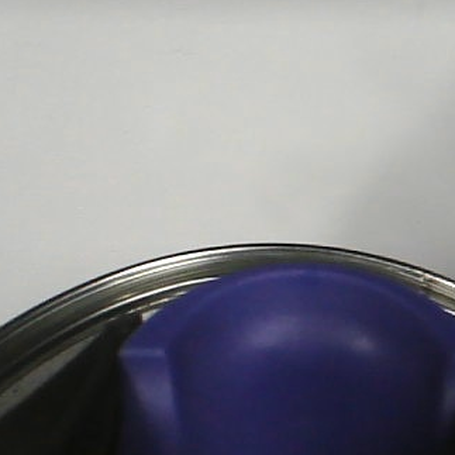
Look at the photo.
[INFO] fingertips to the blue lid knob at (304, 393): 0.8 centimeters
